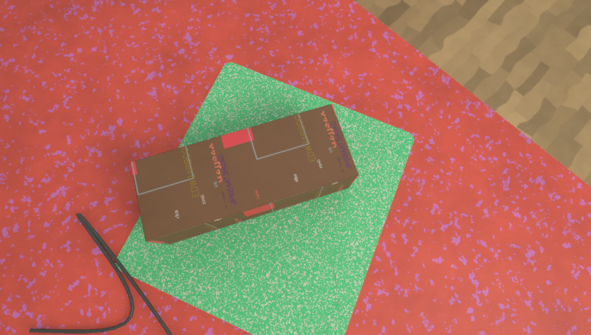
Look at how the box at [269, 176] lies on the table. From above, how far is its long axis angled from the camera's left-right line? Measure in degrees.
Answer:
18
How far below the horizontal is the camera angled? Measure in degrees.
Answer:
75
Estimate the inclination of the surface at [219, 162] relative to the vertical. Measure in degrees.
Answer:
90
